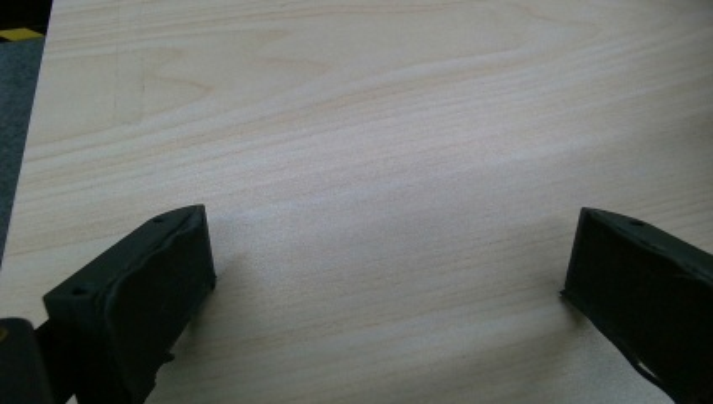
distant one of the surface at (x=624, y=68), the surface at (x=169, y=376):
surface at (x=624, y=68)
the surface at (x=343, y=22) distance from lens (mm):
151
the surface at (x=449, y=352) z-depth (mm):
101
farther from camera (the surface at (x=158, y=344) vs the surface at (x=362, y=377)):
surface at (x=362, y=377)
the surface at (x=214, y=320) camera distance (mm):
105
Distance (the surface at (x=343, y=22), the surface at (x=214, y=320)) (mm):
124
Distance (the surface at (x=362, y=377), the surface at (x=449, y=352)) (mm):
25
